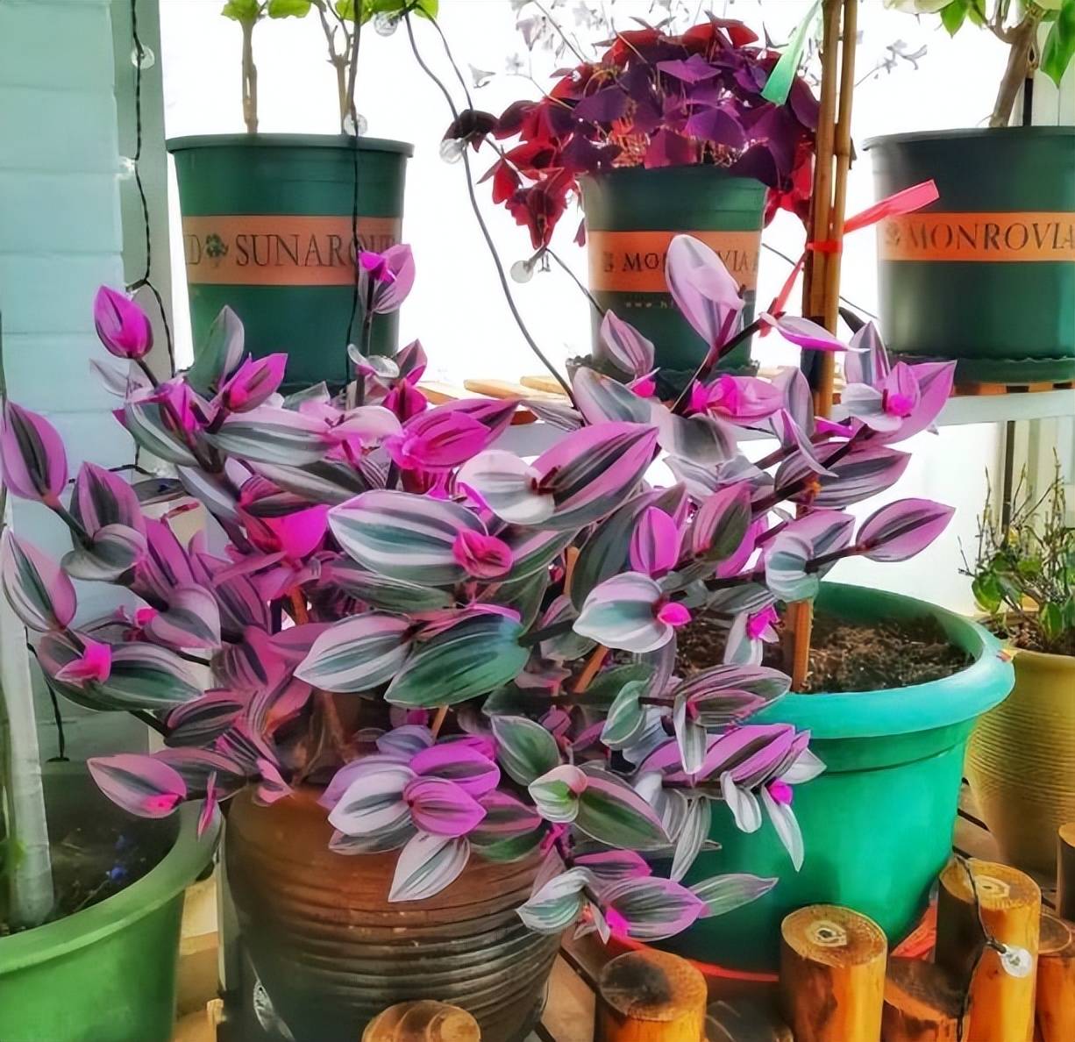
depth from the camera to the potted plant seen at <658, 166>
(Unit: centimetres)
I'd estimate 127.7 cm.
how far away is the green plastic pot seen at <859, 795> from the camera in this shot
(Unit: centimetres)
Depth: 122.1 cm.
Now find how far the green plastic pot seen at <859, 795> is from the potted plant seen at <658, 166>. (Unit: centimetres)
Approximately 50.6 cm.
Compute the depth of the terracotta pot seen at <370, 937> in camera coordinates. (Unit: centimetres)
The depth is 106.1 cm.
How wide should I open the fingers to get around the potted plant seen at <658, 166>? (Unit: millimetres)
Something like 275 mm.
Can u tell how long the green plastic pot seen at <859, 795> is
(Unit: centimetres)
I make the green plastic pot seen at <859, 795> about 31.0 cm.
